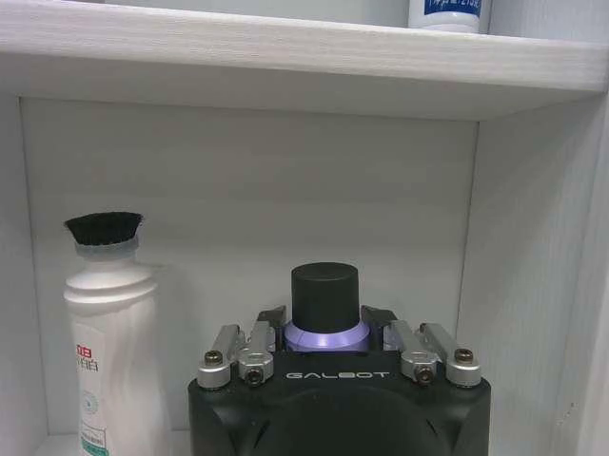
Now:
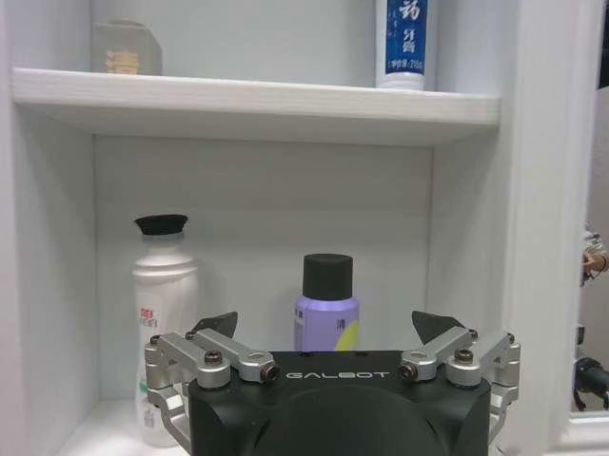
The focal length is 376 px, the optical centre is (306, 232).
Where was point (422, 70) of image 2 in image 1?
[477, 10]
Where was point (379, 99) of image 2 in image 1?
[421, 47]
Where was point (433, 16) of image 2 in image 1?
out of view
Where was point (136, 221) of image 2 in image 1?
[67, 224]
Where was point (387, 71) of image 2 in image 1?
[427, 10]
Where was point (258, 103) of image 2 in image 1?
[231, 50]
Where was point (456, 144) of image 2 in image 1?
[515, 119]
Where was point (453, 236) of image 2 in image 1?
[503, 244]
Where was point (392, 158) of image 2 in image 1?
[422, 136]
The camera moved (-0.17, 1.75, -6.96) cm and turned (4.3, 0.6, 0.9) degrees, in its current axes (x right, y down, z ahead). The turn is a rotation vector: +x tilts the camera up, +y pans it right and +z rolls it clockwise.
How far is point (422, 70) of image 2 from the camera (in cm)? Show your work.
Same point in image 1: (477, 10)
Lens distortion: small
Without the rotation = (477, 10) rotated by (-4.3, -0.6, -0.9) degrees = (462, 45)
Shift in x = 462 - 422 = 40 px
Pixels from centre = 462 - 306 = 156 px
Depth = (focal length · move right - pixels from centre · move ahead) / shift = (376 · (-0.17) - 156 · (-6.96)) / 40 = (-63.92 - (-1085.76)) / 40 = 1021.84 / 40 = 25.5 cm
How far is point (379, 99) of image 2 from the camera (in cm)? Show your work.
Same point in image 1: (421, 47)
Lens distortion: small
Without the rotation = (421, 47) rotated by (-4.3, -0.6, -0.9) degrees = (410, 80)
Shift in x = 410 - 379 = 31 px
Pixels from centre = 410 - 306 = 104 px
Depth = (focal length · move right - pixels from centre · move ahead) / shift = (376 · (-0.17) - 104 · (-6.96)) / 31 = (-63.92 - (-723.84)) / 31 = 659.92 / 31 = 21.3 cm
